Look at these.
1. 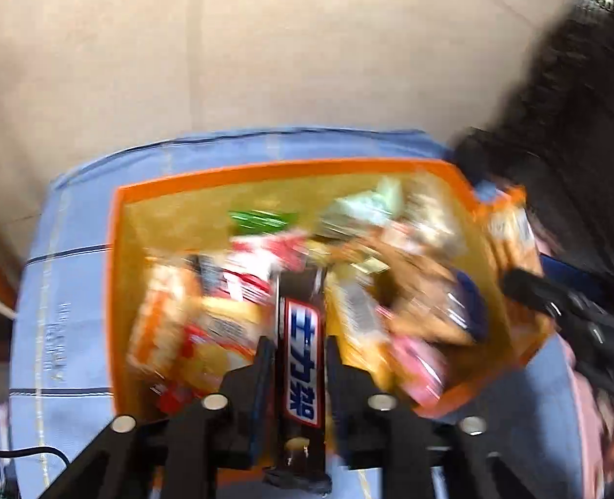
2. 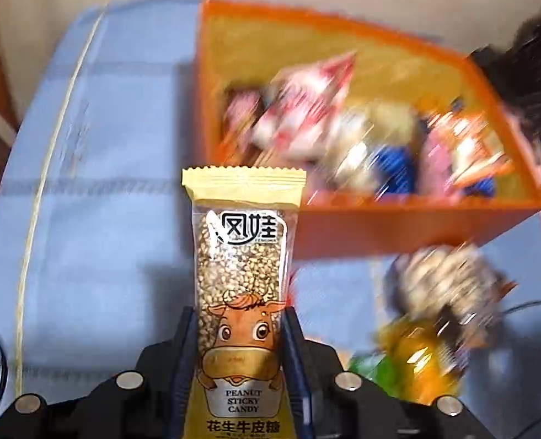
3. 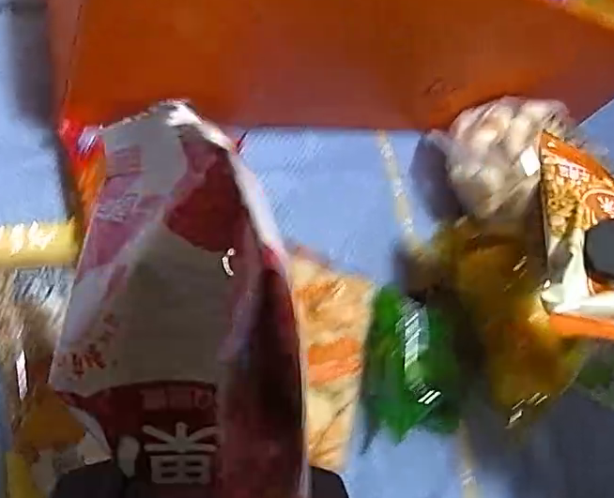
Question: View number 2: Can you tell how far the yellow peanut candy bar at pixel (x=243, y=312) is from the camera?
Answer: 4.4 in

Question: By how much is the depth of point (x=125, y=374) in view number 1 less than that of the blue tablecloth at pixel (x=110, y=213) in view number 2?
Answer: 4.8 in

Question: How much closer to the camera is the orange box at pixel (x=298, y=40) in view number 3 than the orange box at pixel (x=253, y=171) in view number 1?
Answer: 1.7 in

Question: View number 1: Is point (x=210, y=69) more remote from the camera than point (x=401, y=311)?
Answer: Yes

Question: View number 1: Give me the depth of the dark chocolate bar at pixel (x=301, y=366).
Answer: 4.1 in

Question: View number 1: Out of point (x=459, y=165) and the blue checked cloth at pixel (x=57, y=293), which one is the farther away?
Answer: Point (x=459, y=165)

